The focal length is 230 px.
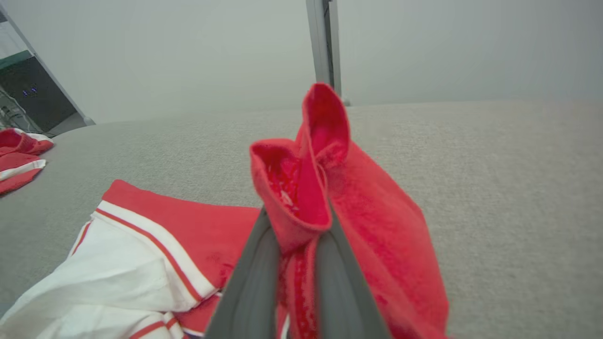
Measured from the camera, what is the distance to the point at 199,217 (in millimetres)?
196

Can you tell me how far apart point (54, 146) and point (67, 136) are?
0.044 metres

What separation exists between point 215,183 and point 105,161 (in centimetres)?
21.3

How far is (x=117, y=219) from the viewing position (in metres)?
0.205

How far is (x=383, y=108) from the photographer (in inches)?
13.00

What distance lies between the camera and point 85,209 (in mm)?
246

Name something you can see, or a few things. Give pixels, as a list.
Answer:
- garment (377, 212)

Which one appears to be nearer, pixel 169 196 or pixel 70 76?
pixel 169 196

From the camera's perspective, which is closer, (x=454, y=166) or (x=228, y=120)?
(x=454, y=166)

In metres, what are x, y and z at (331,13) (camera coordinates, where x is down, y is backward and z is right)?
(-0.340, -0.501, 0.070)

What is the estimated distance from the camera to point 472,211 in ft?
0.556

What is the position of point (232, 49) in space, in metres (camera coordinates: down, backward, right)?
(-0.310, -0.599, -0.175)

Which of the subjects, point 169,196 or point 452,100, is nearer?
point 169,196

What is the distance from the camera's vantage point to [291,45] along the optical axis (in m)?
0.562

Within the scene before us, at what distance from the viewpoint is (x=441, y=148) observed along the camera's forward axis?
0.230 meters

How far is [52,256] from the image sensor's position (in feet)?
0.670

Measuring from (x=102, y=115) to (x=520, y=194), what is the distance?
3.988 ft

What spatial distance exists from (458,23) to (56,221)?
72.0 cm
